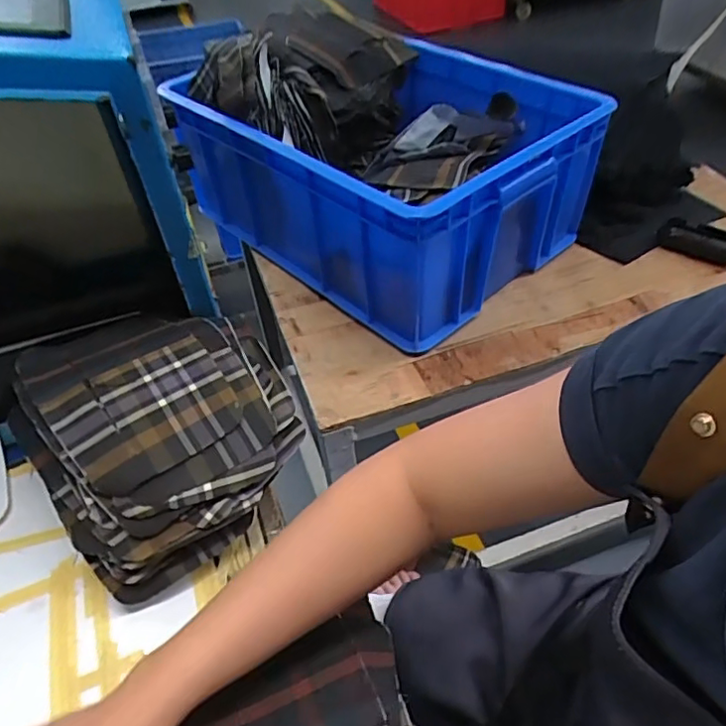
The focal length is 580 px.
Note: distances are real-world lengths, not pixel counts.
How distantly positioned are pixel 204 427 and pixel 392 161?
0.472m

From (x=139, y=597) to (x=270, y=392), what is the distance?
7.68 inches

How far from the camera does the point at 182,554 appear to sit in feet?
1.548

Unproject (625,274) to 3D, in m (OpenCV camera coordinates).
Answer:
(0.357, -0.121, 0.793)

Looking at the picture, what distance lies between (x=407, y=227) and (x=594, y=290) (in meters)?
0.324

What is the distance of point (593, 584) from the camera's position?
57.1cm

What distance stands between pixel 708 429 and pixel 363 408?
42.8cm

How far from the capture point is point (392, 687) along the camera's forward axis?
42.8 cm

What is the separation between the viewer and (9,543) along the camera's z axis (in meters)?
0.525

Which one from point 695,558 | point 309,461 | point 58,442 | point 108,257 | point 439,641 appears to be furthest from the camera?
point 309,461

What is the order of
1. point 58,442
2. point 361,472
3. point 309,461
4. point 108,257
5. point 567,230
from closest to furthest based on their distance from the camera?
point 361,472, point 58,442, point 108,257, point 567,230, point 309,461

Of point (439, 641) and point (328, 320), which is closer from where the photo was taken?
point (439, 641)

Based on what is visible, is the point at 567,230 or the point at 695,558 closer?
the point at 695,558

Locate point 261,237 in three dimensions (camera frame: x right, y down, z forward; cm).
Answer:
(-14.7, -18.2, 84.4)

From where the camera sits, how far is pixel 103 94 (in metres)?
0.422

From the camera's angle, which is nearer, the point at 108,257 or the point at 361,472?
the point at 361,472

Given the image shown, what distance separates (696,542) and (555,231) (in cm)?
60.8

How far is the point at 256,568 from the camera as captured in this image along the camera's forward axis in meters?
0.389

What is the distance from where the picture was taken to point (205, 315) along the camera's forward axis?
56.5 centimetres

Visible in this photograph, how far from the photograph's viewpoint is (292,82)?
795 millimetres

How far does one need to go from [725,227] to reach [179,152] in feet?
2.510

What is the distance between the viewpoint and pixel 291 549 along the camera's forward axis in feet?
1.278

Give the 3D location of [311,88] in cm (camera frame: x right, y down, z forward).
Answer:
(-7.1, -37.9, 80.5)
